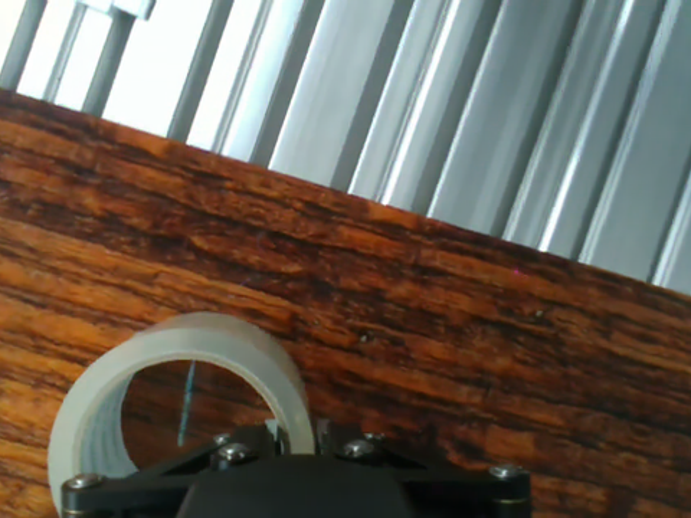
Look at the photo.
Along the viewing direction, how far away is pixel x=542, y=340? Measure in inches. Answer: 12.7 in.
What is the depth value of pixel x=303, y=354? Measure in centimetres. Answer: 30.9 cm.
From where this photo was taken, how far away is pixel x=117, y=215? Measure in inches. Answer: 11.7 in.
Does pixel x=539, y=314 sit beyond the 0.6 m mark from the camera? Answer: No.
